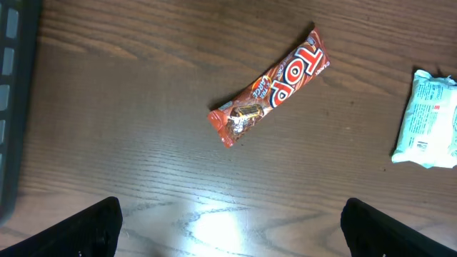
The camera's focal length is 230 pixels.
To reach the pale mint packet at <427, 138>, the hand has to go right.
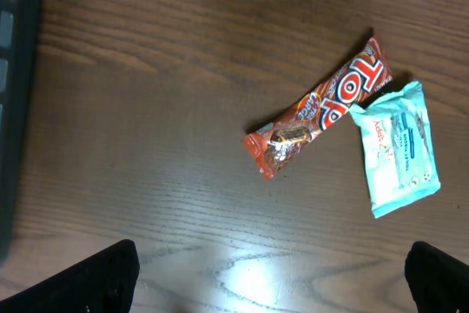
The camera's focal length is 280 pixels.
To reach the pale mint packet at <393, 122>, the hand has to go right.
